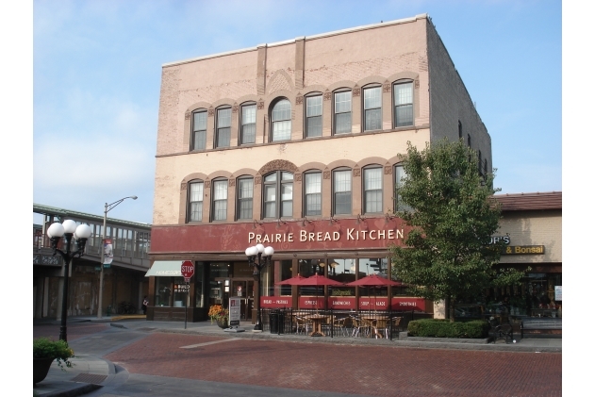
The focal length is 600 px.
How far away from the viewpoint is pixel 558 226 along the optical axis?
2489 centimetres

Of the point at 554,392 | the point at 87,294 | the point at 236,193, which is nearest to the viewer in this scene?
the point at 554,392

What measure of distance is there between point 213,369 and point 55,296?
97.1 ft

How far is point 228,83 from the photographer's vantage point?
104ft

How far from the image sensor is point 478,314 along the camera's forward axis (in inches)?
941

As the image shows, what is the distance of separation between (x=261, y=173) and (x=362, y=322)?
1018cm

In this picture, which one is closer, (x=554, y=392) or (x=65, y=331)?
(x=554, y=392)

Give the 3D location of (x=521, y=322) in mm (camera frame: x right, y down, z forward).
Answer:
(7603, 4217, 20297)

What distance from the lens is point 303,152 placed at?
28969 mm

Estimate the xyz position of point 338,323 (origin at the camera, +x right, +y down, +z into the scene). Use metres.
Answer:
(1.65, 5.00, 23.88)

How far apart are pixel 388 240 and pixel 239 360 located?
37.2ft

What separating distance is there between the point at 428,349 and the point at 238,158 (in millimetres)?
15062

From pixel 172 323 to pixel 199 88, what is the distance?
493 inches

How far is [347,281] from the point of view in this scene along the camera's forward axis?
27.1 m

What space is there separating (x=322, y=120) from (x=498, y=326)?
43.5 ft

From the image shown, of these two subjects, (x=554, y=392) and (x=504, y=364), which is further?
(x=504, y=364)

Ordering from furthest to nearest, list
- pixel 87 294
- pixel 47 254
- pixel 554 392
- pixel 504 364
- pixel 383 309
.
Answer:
pixel 87 294, pixel 47 254, pixel 383 309, pixel 504 364, pixel 554 392

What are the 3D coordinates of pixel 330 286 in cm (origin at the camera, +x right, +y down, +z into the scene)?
(151, 403, 2750)

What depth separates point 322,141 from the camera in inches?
1126

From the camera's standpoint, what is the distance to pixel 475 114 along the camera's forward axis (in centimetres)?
3784

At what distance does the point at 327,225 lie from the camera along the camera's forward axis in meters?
27.8

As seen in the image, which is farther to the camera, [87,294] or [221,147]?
[87,294]

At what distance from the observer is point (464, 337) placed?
2011 cm
